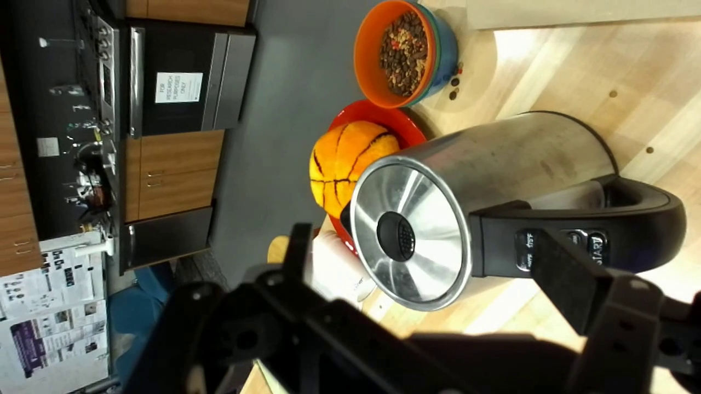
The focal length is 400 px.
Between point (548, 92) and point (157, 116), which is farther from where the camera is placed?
point (157, 116)

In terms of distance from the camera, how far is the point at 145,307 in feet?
16.42

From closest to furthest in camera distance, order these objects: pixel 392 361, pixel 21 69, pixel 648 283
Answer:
pixel 392 361, pixel 648 283, pixel 21 69

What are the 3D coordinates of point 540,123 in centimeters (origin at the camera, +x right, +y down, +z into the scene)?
(17.7, -6.9, 37.6)

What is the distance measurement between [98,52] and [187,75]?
1.846 feet

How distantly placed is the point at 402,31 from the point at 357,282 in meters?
0.37

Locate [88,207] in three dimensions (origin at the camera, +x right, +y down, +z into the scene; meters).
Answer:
(-2.423, 0.098, 3.712)

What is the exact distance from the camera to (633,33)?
1.172 feet

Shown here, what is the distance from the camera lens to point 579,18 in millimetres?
376

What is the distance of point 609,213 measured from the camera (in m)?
0.24

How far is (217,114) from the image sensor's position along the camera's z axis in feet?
11.04

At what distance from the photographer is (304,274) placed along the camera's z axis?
0.414ft

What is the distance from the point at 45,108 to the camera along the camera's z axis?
311.0 centimetres

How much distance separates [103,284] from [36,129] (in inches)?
86.10

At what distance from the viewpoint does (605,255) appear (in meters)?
0.23

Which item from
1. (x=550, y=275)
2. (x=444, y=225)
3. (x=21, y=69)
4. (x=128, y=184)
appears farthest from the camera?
(x=128, y=184)

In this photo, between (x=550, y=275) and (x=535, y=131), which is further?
(x=535, y=131)

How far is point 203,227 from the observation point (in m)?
4.24

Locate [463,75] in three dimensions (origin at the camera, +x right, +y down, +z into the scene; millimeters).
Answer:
(136, -149, 489)

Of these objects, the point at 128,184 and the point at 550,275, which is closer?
the point at 550,275

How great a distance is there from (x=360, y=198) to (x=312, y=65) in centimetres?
233.5

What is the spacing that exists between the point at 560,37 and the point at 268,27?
9.213 ft

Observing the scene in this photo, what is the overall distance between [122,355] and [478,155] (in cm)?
657.9
